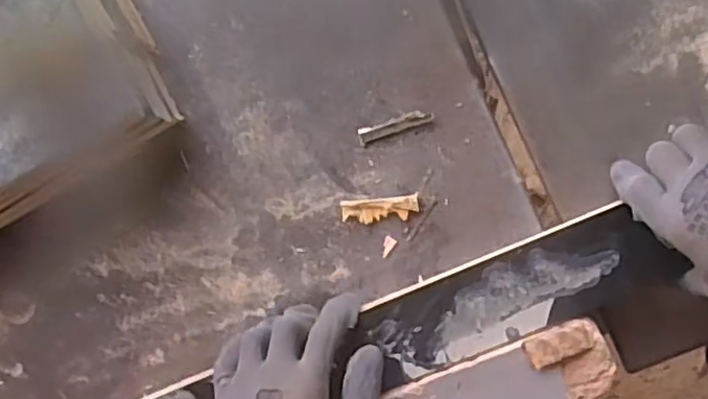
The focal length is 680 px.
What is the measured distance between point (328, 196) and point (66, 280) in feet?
0.805

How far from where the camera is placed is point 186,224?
58.4cm

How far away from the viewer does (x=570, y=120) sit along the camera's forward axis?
0.526m

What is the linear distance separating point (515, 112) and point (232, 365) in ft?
0.968

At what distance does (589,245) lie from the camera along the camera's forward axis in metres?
0.482

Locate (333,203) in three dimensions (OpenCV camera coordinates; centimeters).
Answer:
(-1.7, 0.3, 56.3)

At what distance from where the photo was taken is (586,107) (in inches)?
20.63

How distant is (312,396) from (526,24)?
0.329 metres

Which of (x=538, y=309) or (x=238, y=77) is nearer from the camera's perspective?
(x=538, y=309)

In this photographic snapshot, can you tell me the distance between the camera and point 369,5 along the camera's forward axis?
547 mm

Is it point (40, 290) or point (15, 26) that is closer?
point (15, 26)

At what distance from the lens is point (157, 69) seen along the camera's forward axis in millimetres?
579

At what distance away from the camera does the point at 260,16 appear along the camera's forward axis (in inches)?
22.52

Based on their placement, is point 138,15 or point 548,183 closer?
point 548,183

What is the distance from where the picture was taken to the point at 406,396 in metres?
0.494

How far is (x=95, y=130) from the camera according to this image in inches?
21.25

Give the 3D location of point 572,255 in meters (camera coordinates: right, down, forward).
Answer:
(0.158, 0.040, 0.484)

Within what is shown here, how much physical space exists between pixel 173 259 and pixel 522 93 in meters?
0.324

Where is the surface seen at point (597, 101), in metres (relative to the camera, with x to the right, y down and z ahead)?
(0.190, -0.076, 0.523)

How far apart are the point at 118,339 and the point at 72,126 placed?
7.51 inches

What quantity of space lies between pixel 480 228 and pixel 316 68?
18.7cm
